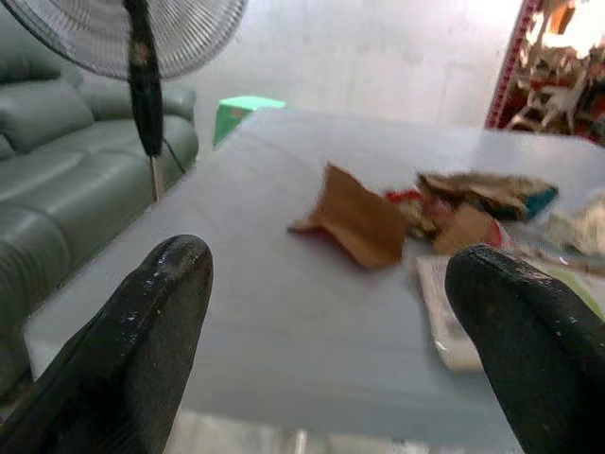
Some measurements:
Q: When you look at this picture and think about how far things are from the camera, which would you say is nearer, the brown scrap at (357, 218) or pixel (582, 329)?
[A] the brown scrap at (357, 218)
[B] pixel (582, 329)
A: B
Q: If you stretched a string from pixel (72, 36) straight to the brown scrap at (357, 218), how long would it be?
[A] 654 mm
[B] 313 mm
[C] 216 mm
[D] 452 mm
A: A
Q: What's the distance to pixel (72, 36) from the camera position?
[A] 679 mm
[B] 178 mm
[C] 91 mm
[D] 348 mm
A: A
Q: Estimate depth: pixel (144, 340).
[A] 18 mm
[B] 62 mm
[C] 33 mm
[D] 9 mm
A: B
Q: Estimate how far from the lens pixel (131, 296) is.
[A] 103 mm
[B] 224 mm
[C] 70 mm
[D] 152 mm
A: C
